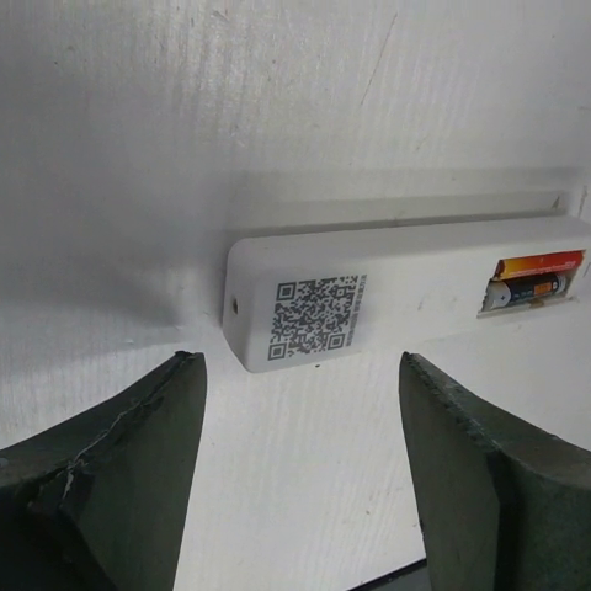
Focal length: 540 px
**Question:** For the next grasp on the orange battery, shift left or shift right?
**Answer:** Right.

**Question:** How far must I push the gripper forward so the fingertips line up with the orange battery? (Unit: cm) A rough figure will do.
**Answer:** 6 centimeters.

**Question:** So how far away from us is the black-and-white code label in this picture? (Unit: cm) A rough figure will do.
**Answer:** 15 centimeters.

